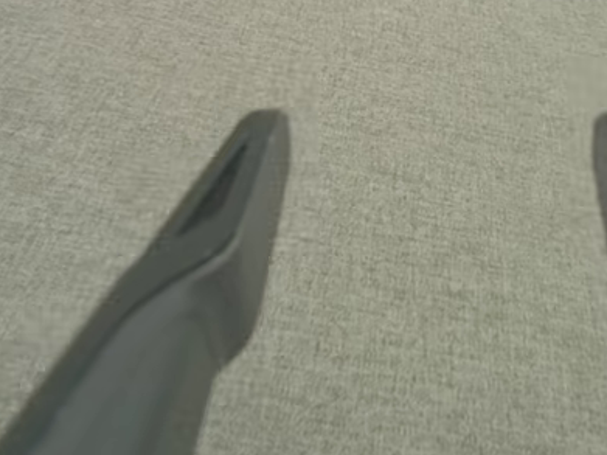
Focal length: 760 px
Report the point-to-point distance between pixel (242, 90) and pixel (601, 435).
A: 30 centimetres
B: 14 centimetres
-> B
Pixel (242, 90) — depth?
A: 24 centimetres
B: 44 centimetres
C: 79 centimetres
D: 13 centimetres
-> A
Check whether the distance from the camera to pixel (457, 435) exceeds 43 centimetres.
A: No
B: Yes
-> A
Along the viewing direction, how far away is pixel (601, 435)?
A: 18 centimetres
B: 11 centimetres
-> A
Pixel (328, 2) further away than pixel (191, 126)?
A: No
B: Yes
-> B
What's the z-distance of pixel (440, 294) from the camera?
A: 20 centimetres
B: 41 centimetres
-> A
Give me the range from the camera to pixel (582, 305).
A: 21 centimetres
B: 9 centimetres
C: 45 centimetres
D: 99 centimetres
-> A
